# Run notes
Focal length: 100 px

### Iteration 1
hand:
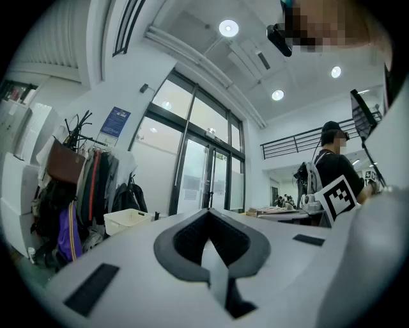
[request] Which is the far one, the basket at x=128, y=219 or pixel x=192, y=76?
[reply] pixel x=192, y=76
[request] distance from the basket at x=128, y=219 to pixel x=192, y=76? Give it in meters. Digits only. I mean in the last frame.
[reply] 3.72
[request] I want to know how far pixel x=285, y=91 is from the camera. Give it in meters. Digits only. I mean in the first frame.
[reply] 2.77

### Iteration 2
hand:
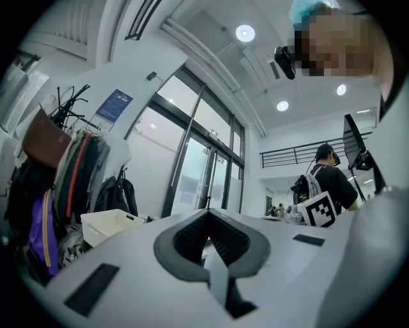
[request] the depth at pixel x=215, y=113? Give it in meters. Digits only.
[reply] 2.88
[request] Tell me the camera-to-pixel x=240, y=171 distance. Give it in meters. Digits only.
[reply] 3.47
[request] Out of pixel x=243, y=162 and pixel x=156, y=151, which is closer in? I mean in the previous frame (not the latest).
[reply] pixel x=156, y=151
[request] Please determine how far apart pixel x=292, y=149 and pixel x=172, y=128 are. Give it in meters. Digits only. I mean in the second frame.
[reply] 4.74
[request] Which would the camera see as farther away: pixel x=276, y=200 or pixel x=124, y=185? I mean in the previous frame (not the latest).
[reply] pixel x=276, y=200
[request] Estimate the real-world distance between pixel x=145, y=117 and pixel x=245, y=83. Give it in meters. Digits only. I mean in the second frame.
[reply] 3.65
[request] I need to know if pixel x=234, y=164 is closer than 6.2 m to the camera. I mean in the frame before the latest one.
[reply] Yes
